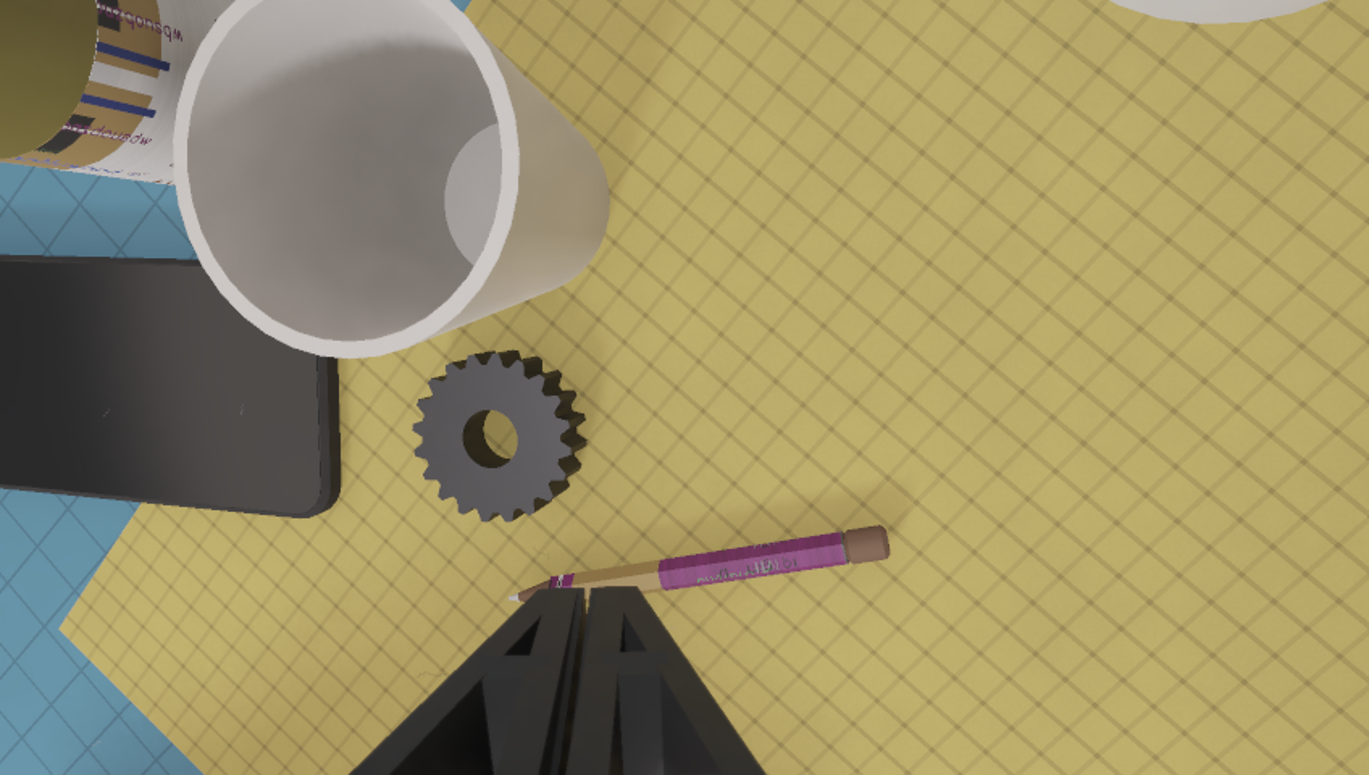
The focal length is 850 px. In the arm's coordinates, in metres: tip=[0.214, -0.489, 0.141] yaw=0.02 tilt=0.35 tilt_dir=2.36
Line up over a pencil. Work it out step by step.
Pencil: at (732, 564)
Where the gripper would land: (745, 447)
Offset right in the image ≈ -0.003 m
Offset up in the image ≈ -0.029 m
Image right, in the arm's axes = (cos(yaw), sin(yaw)) = (cos(0.02), sin(0.02)) = (1.000, 0.020)
Image up, in the arm's axes = (-sin(yaw), cos(yaw)) = (-0.020, 1.000)
Move = offset right · image right + offset up · image up = -0.003 · (1.000, 0.020) + (-0.029) · (-0.020, 1.000) = (-0.002, -0.029) m
New position = tip + move = (0.214, -0.489) + (-0.002, -0.029) = (0.212, -0.518) m
Distance to move = √((-0.002)² + (-0.029)²) = 0.029 m
Lined up already (within 0.02 m)? 0.029 ≥ 0.02, so no
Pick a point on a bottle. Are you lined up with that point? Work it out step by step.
Bottle: at (97, 83)
Where the gripper would land: (745, 447)
Offset right in the image ≈ -0.095 m
Offset up in the image ≈ 0.077 m
Image right, in the arm's axes = (cos(yaw), sin(yaw)) = (cos(0.02), sin(0.02)) = (1.000, 0.020)
Image up, in the arm's axes = (-sin(yaw), cos(yaw)) = (-0.020, 1.000)
Move = offset right · image right + offset up · image up = -0.095 · (1.000, 0.020) + 0.077 · (-0.020, 1.000) = (-0.097, 0.075) m
New position = tip + move = (0.214, -0.489) + (-0.097, 0.075) = (0.117, -0.414) m
Distance to move = √((-0.097)² + 0.075²) = 0.123 m
Lined up (within 0.02 m)? 0.123 ≥ 0.02, so no
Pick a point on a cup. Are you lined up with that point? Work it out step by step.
Cup: at (376, 173)
Where the gripper would land: (745, 447)
Offset right in the image ≈ -0.081 m
Offset up in the image ≈ 0.069 m
Image right, in the arm's axes = (cos(yaw), sin(yaw)) = (cos(0.02), sin(0.02)) = (1.000, 0.020)
Image up, in the arm's axes = (-sin(yaw), cos(yaw)) = (-0.020, 1.000)
Move = offset right · image right + offset up · image up = -0.081 · (1.000, 0.020) + 0.069 · (-0.020, 1.000) = (-0.082, 0.067) m
New position = tip + move = (0.214, -0.489) + (-0.082, 0.067) = (0.132, -0.422) m
Distance to move = √((-0.082)² + 0.067²) = 0.106 m
Lined up (within 0.02 m)? 0.106 ≥ 0.02, so no
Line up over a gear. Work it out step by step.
Gear: at (470, 451)
Where the gripper would land: (745, 447)
Offset right in the image ≈ -0.071 m
Offset up in the image ≈ -0.001 m
Image right, in the arm's axes = (cos(yaw), sin(yaw)) = (cos(0.02), sin(0.02)) = (1.000, 0.020)
Image up, in the arm's axes = (-sin(yaw), cos(yaw)) = (-0.020, 1.000)
Move = offset right · image right + offset up · image up = -0.071 · (1.000, 0.020) + (-0.001) · (-0.020, 1.000) = (-0.071, -0.002) m
New position = tip + move = (0.214, -0.489) + (-0.071, -0.002) = (0.143, -0.491) m
Distance to move = √((-0.071)² + (-0.002)²) = 0.071 m
Lined up already (within 0.02 m)? 0.071 ≥ 0.02, so no
